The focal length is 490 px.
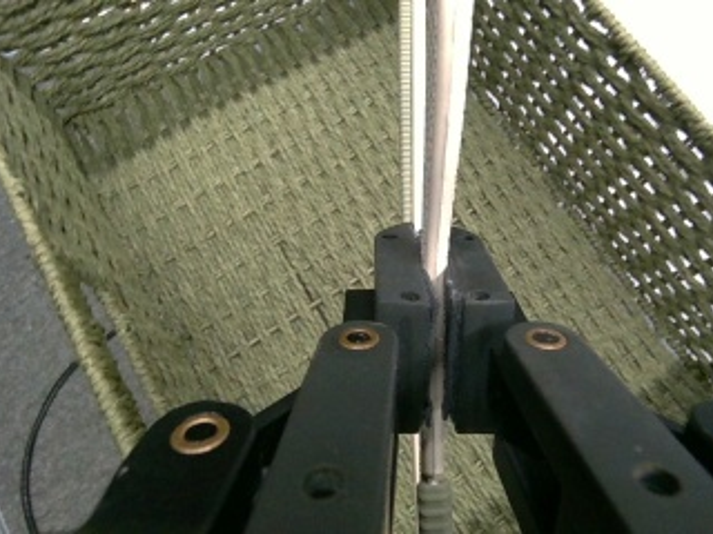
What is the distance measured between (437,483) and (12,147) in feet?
0.704

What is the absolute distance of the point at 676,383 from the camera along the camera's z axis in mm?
271

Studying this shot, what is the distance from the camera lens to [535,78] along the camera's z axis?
270 mm

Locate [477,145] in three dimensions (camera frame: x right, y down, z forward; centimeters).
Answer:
(8.0, -8.0, 31.4)

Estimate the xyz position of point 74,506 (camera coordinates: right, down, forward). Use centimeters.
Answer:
(-45.6, 39.0, 81.6)

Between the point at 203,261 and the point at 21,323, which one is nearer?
the point at 203,261

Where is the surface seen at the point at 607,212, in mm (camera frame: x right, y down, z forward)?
(146, -32, 271)

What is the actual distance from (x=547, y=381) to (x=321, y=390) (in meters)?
0.031

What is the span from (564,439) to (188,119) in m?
0.319

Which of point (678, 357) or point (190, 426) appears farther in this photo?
point (678, 357)

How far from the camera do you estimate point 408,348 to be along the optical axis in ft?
0.280

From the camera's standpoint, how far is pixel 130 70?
12.09 inches

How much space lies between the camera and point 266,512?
0.048 m

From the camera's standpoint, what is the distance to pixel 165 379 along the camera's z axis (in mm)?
232

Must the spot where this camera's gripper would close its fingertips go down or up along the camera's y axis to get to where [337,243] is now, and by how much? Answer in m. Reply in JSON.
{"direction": "up", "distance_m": 0.022}

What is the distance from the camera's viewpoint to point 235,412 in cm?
6.5

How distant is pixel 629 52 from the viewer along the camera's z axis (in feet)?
0.673

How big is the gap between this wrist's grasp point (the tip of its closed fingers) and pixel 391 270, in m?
0.021

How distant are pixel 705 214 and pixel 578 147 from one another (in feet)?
0.255

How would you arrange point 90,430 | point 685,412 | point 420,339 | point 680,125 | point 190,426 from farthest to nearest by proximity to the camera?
1. point 90,430
2. point 685,412
3. point 680,125
4. point 420,339
5. point 190,426

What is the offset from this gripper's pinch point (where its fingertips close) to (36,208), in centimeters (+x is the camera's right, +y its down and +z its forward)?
(-14.2, -3.1, 8.4)

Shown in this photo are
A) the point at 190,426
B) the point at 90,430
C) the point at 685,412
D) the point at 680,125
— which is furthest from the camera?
the point at 90,430

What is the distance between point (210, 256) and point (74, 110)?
0.127 metres

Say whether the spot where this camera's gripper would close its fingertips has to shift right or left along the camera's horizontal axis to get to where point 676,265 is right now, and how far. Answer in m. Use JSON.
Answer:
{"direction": "right", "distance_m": 0.152}

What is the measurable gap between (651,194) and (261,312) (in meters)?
0.221

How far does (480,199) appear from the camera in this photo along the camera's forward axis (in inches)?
11.98
